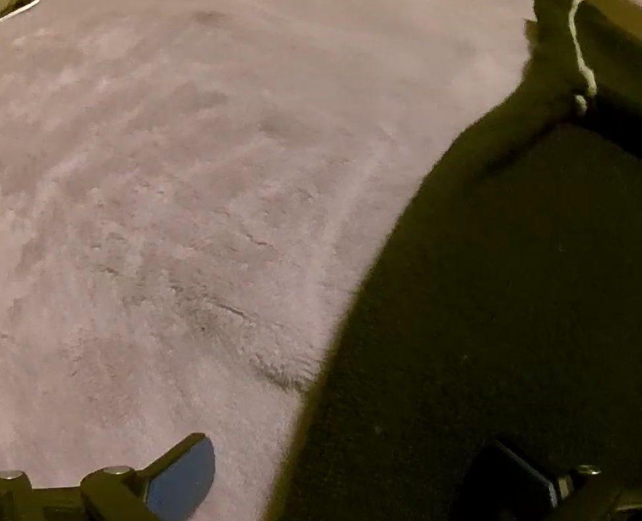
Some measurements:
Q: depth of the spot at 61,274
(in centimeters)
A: Close to 18.4 cm.
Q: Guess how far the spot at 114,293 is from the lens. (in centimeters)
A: Its depth is about 17.9 cm.
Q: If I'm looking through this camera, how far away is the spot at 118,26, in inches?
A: Its depth is about 12.5 in.
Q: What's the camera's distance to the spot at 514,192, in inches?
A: 8.1 in from the camera.
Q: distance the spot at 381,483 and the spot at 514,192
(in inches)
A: 5.5 in
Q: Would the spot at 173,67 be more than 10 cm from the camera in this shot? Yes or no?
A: yes
